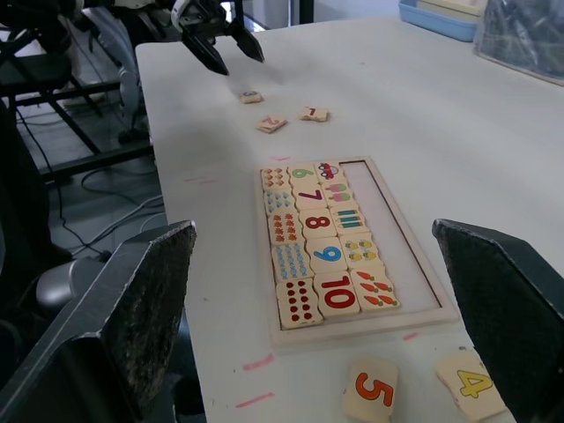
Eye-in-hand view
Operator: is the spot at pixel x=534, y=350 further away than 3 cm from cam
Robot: Yep.
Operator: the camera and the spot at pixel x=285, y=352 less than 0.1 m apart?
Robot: Nope.
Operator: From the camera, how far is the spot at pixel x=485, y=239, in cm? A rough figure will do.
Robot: 8
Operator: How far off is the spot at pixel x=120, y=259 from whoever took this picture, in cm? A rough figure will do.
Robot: 7
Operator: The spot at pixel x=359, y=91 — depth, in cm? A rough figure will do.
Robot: 50
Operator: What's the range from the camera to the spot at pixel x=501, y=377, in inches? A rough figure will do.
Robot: 3
